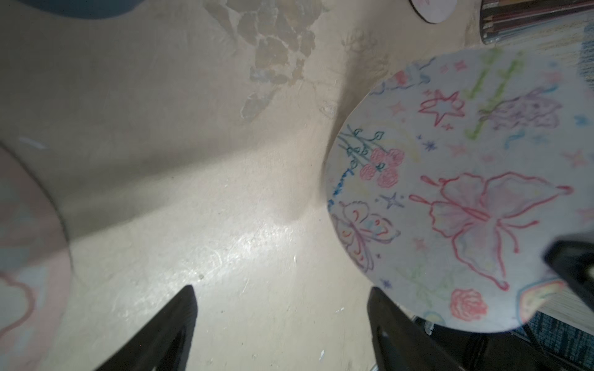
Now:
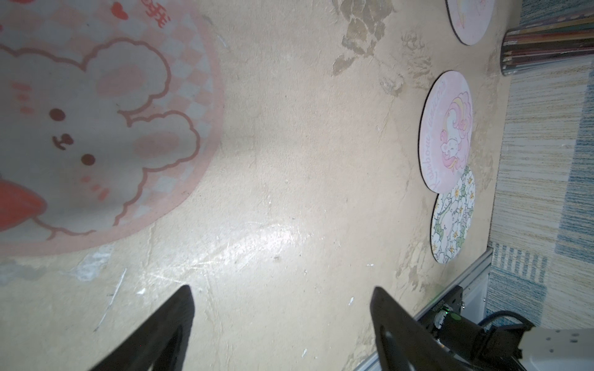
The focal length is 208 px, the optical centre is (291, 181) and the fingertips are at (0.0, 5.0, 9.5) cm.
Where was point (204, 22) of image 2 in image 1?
out of view
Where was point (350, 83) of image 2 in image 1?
[274, 124]
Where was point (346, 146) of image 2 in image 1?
[283, 202]
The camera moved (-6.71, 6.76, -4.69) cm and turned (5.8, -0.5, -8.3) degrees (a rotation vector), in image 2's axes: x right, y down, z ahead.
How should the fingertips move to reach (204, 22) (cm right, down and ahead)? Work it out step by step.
In image 1: out of view, so can't triangulate
Depth by eye: about 13.8 cm
Right of the camera: about -5.8 cm
Down from the camera: about -9.9 cm
From the fingertips = (right, down, depth) - fingertips = (-5.8, -9.9, 13.8) - (0.0, 5.0, 9.5) = (-5.8, -14.9, 4.3) cm
Would the fingertips close on that exact spot? no
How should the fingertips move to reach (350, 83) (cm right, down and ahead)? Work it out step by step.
In image 1: (274, 124)
Lens distortion: small
Without the rotation = (274, 124) rotated by (-5.8, 0.5, 8.3) degrees = (283, 144)
Shift in x = 283 - 350 = -67 px
Pixels from centre = 283 - 291 = -8 px
Depth = (focal length * move right - pixels from centre * move ahead) / shift = (208 * (-6.71) - (-8) * (-4.69)) / (-67) = (-1395.68 - 37.52) / (-67) = -1433.2 / (-67) = 21.4 cm
Right of the camera: about 6.2 cm
Down from the camera: about -9.5 cm
From the fingertips = (right, down, depth) - fingertips = (6.2, -9.5, 21.4) - (0.0, 5.0, 9.5) = (6.2, -14.5, 11.9) cm
Would the fingertips close on that exact spot? no
